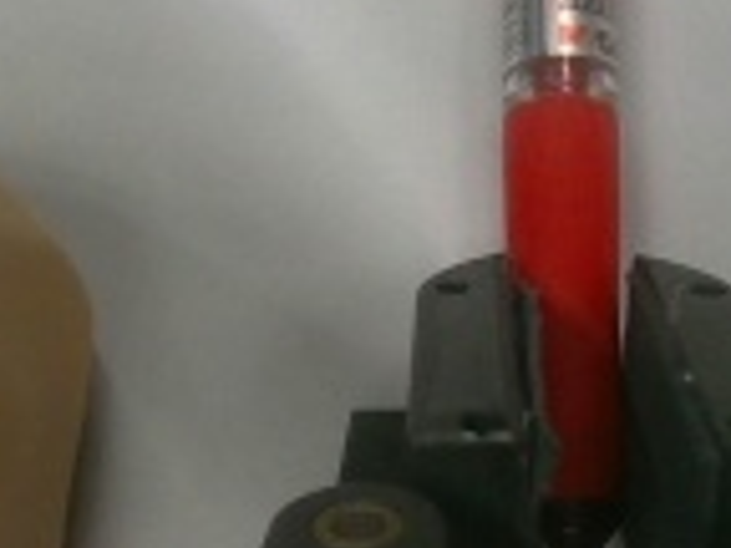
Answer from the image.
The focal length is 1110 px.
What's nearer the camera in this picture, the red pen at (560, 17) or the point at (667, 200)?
the red pen at (560, 17)
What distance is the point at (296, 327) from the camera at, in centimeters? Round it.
approx. 12 cm
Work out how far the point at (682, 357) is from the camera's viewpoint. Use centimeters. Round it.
approx. 8 cm
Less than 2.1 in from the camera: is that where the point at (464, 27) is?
no
